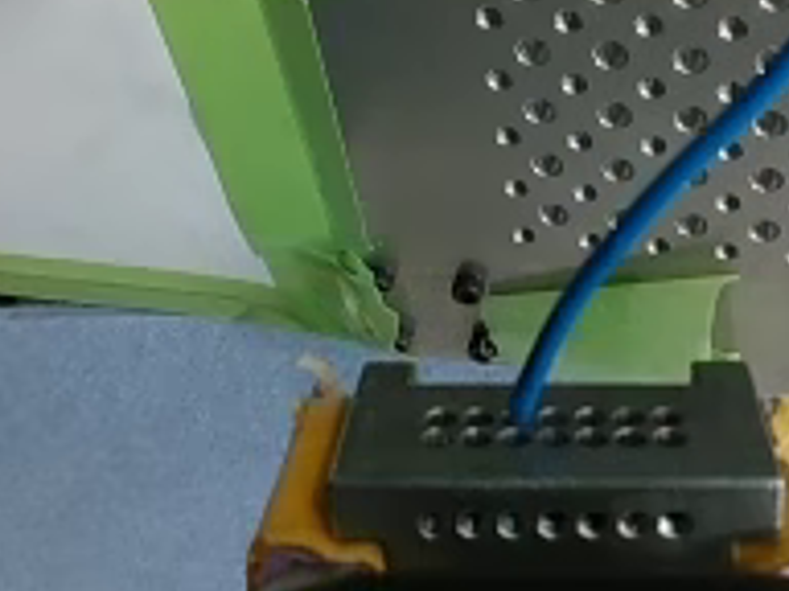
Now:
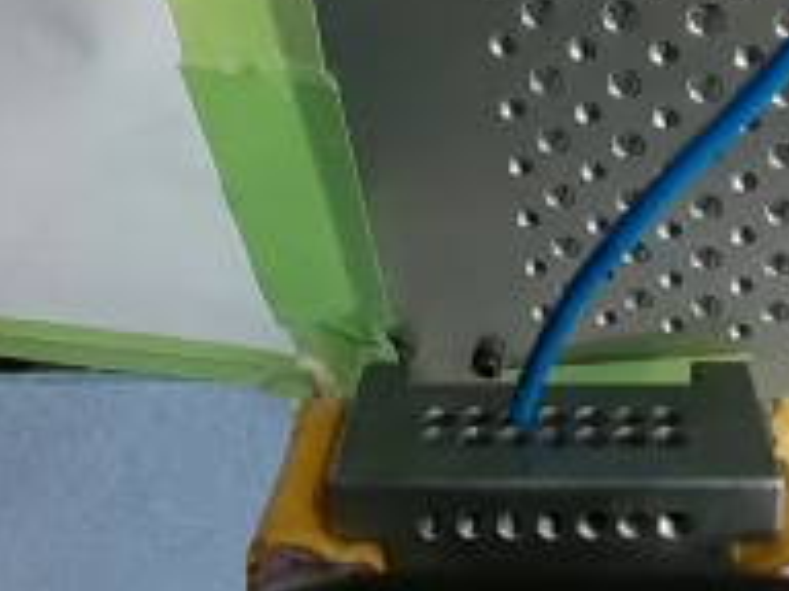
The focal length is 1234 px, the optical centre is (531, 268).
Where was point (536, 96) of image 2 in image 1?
[514, 4]
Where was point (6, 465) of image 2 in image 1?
out of view
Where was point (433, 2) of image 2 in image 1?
out of view
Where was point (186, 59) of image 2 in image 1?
out of view
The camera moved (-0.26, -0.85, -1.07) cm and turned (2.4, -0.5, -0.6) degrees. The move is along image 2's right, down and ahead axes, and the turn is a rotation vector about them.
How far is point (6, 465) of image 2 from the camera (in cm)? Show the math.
Match in image 1: out of view, so can't triangulate
Depth by eye ≈ 51.2 cm
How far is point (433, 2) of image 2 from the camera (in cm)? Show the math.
Match in image 1: out of view, so can't triangulate
Depth by eye ≈ 31.2 cm
